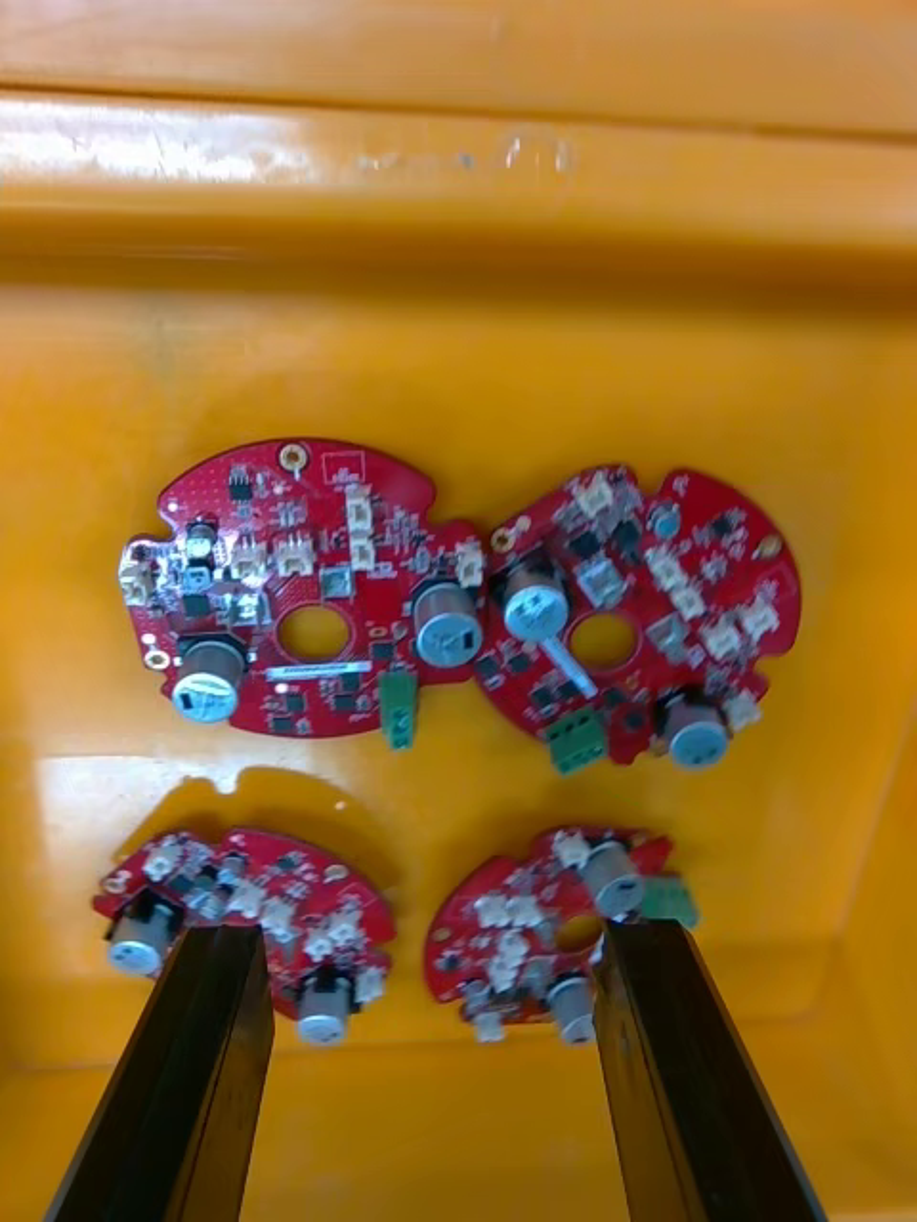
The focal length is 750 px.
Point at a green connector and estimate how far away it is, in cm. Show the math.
Location: (574, 739)
Edges: (550, 753), (602, 728)
Apparent size = √((602 − 550)² + (753 − 728)²) = 58 px
Actual size ≈ 1.6 cm
Depth = focal length × actual size / apparent size = 750 × 1.6 / 58 = 20.7 cm
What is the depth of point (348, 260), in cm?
16.9
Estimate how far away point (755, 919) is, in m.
0.264
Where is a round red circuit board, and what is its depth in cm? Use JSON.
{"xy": [306, 909], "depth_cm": 22.9}
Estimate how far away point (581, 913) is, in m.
0.243
